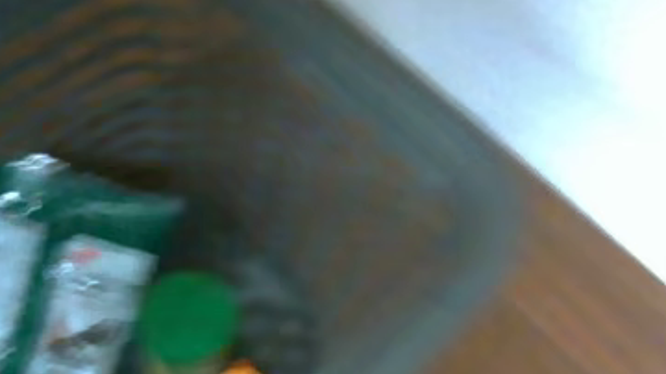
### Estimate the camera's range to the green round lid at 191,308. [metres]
0.426 m.

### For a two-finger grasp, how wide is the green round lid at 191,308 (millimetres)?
68 mm.

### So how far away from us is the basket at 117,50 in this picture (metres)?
0.406 m.

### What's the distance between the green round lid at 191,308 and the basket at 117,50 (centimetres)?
18.3 cm.

